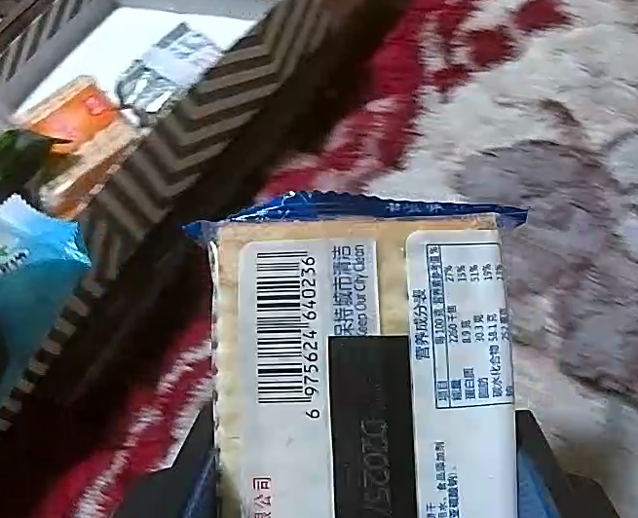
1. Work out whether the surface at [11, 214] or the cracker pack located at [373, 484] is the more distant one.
the surface at [11, 214]
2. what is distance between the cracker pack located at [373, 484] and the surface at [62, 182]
about 21.5 centimetres
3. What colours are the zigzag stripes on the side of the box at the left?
The zigzag stripes are dark brown and tan.
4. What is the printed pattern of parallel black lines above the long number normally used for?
It is normally scanned to identify a product, for example at a shop checkout.
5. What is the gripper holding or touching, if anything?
A packaged snack
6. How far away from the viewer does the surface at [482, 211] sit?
about 12.0 centimetres
